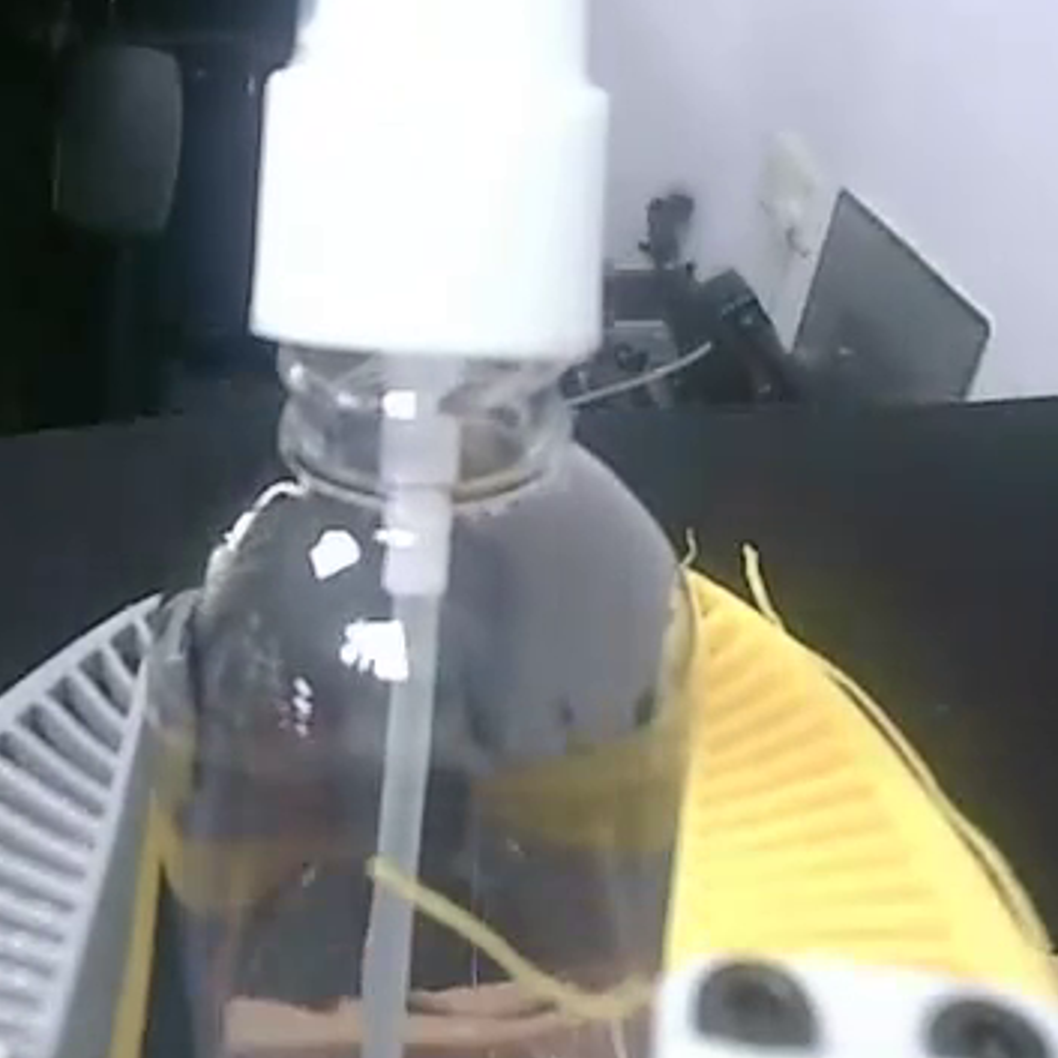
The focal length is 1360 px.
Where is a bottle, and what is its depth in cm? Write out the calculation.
Pixel: (286, 663)
Endpoints: (154, 720), (684, 720)
Span in pixels = 684 - 154 = 530 px
Physical span ≈ 4.0 cm
Distance = focal length × physical span / span in pixels = 1360 × 4.0 / 530 = 10.3 cm
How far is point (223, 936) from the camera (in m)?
0.10
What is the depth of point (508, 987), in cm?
9.9
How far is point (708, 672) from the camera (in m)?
0.11
